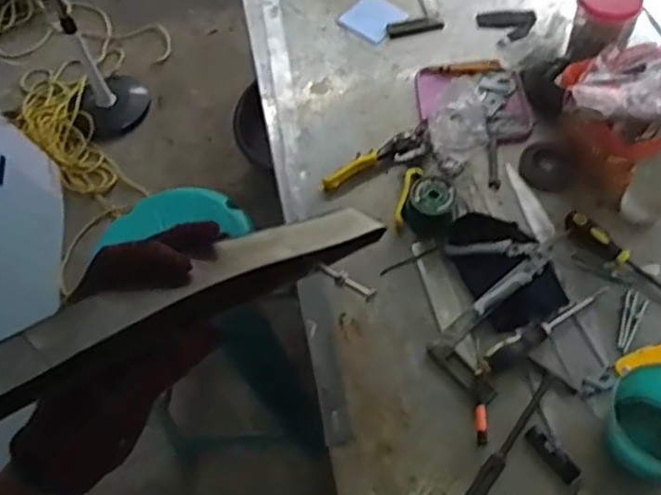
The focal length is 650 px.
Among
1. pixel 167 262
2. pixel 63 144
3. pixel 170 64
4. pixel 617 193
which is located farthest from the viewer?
pixel 170 64

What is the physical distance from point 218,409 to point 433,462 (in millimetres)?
800

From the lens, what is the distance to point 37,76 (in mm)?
2395

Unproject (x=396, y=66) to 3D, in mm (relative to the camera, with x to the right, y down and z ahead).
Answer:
(124, -340, 1210)

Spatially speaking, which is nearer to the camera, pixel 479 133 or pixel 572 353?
pixel 572 353

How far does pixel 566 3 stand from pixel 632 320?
67.5cm

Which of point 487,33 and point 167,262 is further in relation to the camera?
point 487,33

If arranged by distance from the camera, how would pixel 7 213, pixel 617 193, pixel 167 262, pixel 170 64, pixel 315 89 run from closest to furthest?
pixel 167 262 < pixel 617 193 < pixel 315 89 < pixel 7 213 < pixel 170 64

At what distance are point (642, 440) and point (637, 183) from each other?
14.43 inches

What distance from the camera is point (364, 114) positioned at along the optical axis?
46.17 inches

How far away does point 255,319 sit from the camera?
59.23 inches

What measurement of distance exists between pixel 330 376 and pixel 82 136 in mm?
1624

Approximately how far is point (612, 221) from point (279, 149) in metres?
0.575

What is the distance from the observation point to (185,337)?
388mm

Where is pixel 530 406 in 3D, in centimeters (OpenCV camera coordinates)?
(26.7, 21.2, 86.4)

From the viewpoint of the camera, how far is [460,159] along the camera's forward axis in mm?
1073

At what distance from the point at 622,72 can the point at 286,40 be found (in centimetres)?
62.8

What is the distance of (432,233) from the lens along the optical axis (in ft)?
3.337

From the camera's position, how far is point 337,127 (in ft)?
3.845

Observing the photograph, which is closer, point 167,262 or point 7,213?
point 167,262

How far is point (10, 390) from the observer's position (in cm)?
32.7

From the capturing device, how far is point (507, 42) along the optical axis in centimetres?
119.0

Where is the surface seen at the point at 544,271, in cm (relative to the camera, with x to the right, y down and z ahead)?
(31.8, 3.6, 95.0)
